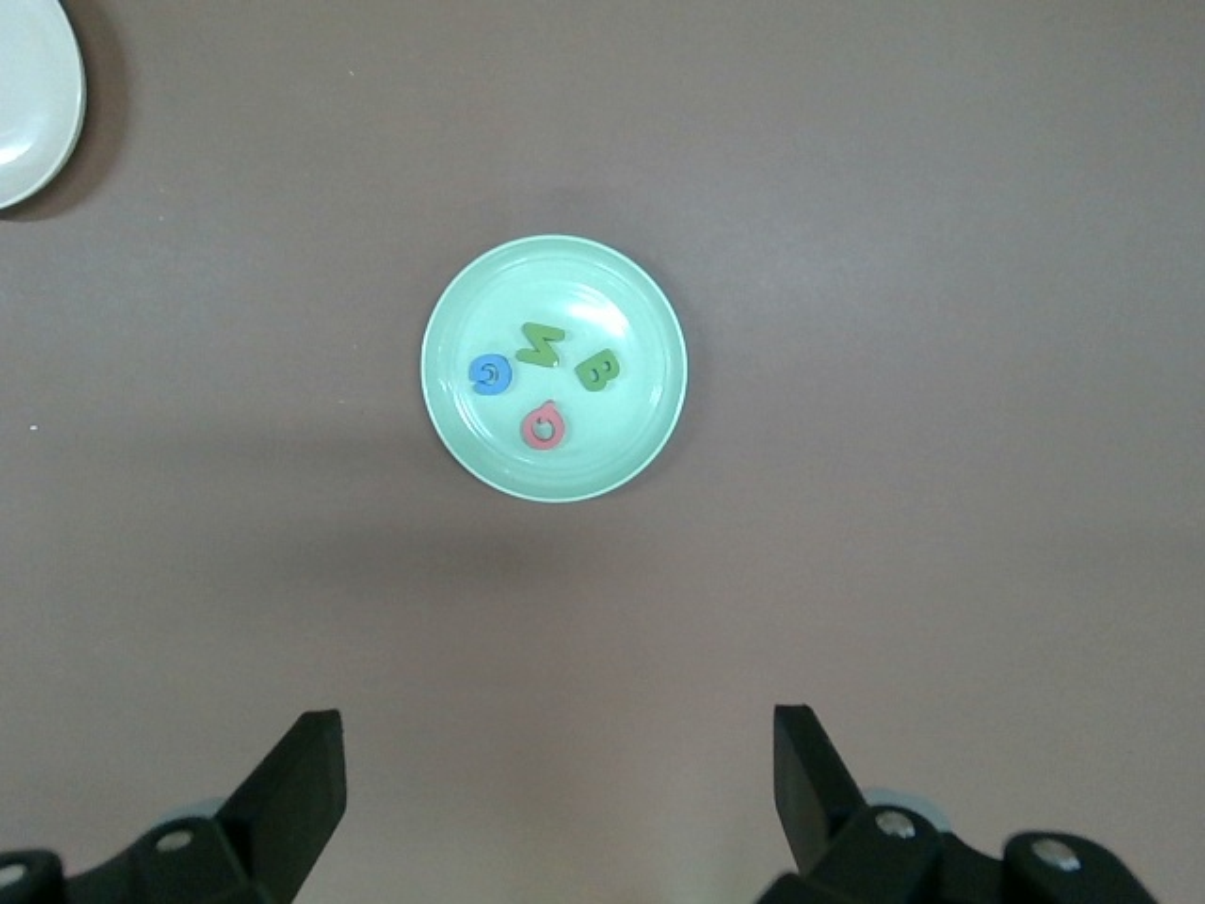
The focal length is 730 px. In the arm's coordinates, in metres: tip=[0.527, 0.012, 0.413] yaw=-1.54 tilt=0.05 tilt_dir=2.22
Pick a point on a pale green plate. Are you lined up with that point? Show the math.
Pale green plate: at (554, 349)
Where the gripper would land: (610, 454)
Gap right in the image ≈ -0.043 m
Gap up in the image ≈ 0.081 m
Image right, in the arm's axes = (cos(yaw), sin(yaw)) = (cos(-1.54), sin(-1.54)) = (0.031, -1.000)
Image up, in the arm's axes = (-sin(yaw), cos(yaw)) = (1.000, 0.031)
Move = gap right · image right + gap up · image up = -0.043 · (0.031, -1.000) + 0.081 · (1.000, 0.031) = (0.080, 0.046) m
Target = tip + move = (0.527, 0.012) + (0.080, 0.046) = (0.607, 0.058) m
Distance to move = √(0.080² + 0.046²) = 0.092 m
Lined up (within 0.02 m)? 0.092 ≥ 0.02, so no
